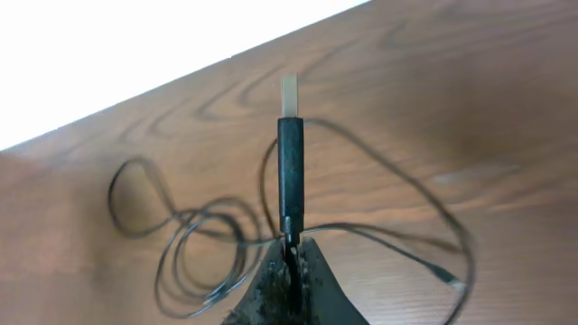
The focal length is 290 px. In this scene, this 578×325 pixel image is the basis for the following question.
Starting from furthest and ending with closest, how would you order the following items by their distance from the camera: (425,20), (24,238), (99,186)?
(24,238) > (99,186) > (425,20)

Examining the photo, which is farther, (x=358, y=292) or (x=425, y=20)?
(x=425, y=20)

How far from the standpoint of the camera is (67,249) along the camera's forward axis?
22.15 inches

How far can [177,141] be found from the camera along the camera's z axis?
53.6 cm

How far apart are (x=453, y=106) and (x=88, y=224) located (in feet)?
2.14

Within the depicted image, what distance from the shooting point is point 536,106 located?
0.33 metres

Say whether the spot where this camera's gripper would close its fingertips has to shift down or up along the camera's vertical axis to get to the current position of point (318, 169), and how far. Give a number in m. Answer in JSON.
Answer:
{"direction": "up", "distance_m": 0.024}

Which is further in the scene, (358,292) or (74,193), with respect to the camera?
(74,193)

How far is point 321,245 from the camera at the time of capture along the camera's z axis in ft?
1.22

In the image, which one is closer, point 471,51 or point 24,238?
point 471,51

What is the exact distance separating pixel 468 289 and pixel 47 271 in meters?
0.71

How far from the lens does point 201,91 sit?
21.74 inches

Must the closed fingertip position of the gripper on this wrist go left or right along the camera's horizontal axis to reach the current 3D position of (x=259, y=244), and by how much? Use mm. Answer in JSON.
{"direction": "left", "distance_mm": 37}

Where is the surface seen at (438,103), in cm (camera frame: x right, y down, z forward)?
(19.3, -7.3, 37.0)

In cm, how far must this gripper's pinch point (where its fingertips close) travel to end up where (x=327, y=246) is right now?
28.8

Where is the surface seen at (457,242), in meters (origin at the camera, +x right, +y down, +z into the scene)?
(0.185, 0.088, 0.315)

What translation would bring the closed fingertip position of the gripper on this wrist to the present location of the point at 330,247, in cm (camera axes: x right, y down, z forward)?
(5.6, 7.4, 27.2)

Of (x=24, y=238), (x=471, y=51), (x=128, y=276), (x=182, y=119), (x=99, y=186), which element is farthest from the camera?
(x=24, y=238)

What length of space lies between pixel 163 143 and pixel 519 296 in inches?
21.83

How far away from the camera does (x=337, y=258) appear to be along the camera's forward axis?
0.36 metres

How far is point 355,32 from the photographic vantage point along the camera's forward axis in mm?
455

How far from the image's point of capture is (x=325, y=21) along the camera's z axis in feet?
1.60

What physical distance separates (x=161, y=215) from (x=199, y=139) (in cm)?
14.4

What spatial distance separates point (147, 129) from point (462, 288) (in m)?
0.57

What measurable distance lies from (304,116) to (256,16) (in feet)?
0.62

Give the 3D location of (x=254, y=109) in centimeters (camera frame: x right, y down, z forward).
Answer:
(-5.3, -8.6, 48.7)

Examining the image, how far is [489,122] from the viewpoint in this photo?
339mm
